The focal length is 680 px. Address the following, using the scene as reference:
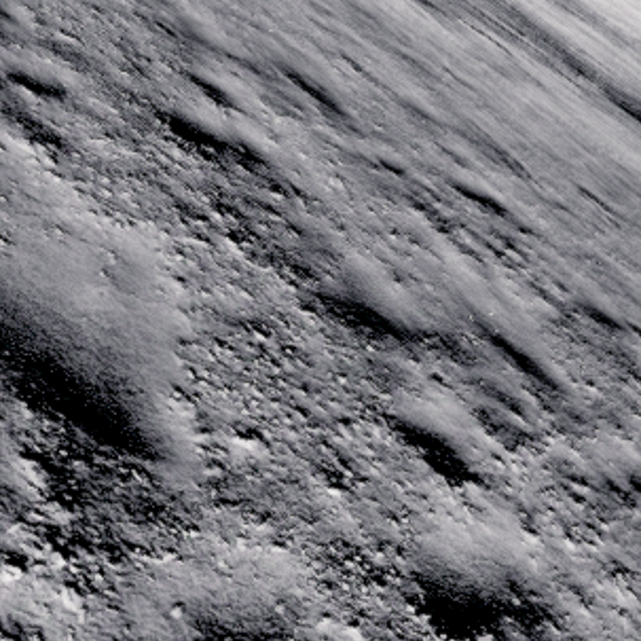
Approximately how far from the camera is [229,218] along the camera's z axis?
516 cm

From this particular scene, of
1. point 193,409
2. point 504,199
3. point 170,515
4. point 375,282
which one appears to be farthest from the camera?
point 504,199

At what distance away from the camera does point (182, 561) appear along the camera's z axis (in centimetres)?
315

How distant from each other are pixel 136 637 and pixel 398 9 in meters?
15.2

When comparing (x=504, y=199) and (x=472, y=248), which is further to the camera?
(x=504, y=199)

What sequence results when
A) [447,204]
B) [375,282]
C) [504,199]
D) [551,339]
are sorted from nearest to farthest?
[375,282]
[551,339]
[447,204]
[504,199]

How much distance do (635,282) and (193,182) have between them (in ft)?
23.9

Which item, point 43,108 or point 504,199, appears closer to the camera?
point 43,108

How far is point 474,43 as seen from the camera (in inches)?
689

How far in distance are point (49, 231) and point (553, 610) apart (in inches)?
146

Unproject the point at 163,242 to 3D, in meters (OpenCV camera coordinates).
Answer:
(-1.05, -0.56, 4.54)

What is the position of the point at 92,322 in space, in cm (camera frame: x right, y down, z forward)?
(-124, -2, 374)

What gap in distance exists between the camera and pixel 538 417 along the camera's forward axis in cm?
567

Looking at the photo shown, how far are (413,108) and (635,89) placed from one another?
3059cm

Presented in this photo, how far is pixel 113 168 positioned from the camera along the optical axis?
4783mm

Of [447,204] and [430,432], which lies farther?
[447,204]

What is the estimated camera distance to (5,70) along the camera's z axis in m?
4.86

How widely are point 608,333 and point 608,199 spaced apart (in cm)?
588

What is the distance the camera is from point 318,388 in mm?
4413

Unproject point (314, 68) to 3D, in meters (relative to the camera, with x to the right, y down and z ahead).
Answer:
(-0.08, -3.44, 8.76)

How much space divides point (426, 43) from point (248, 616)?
13.4 meters

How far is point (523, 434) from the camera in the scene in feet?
17.6

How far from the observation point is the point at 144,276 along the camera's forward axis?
4.22m
